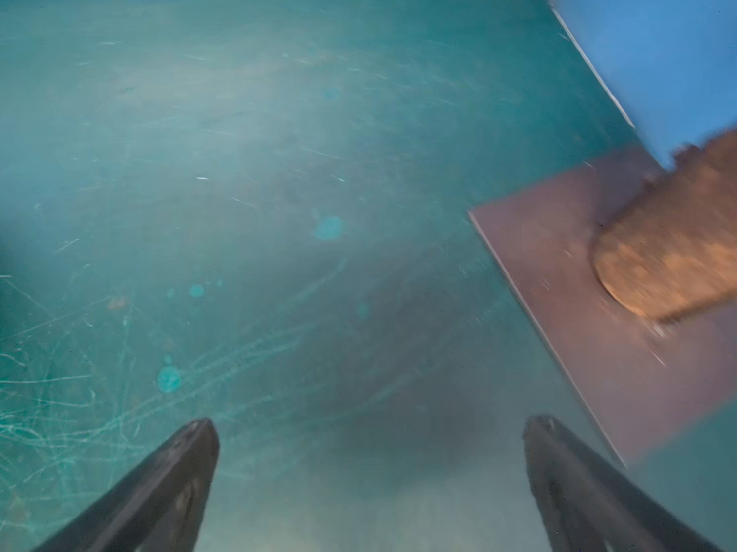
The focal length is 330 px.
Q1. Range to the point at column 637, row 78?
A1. 0.306m

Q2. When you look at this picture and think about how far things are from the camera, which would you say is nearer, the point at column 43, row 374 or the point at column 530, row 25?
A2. the point at column 43, row 374

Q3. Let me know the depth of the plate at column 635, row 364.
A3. 0.194m

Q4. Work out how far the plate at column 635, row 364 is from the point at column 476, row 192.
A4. 0.137m

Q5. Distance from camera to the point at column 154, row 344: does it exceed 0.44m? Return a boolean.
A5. false

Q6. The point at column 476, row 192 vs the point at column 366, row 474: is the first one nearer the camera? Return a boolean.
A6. false

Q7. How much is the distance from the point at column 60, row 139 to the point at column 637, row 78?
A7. 0.487m

